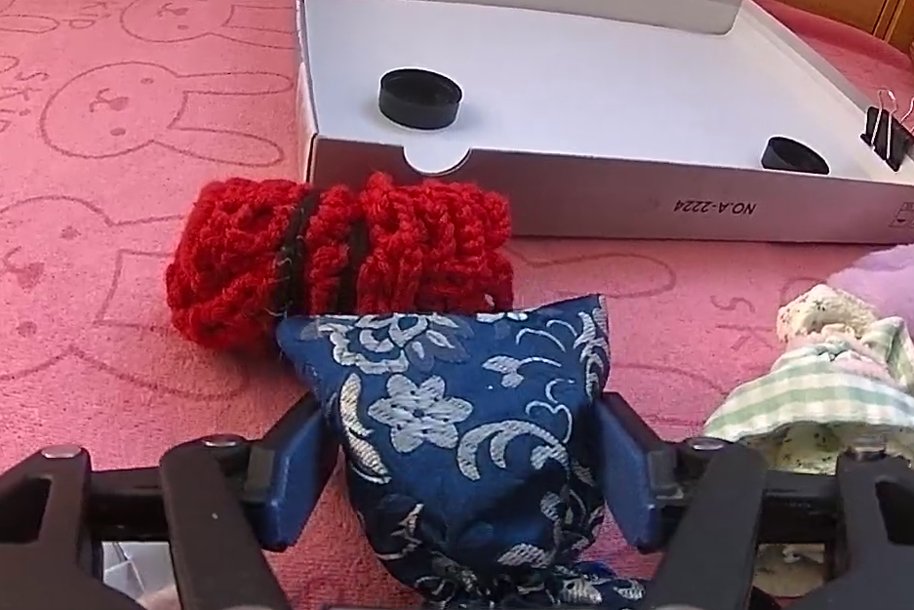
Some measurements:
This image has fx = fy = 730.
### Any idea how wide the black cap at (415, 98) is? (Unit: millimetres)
The span of the black cap at (415, 98) from edge to edge is 32 millimetres.

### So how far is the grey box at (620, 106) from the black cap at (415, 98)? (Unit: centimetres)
From the grey box at (620, 106) to the black cap at (415, 98) it is 11.0 centimetres.

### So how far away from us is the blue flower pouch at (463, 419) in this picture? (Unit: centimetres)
The distance between the lens and the blue flower pouch at (463, 419) is 13.2 centimetres.

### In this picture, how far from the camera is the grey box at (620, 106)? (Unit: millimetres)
The range from the camera to the grey box at (620, 106) is 346 millimetres.

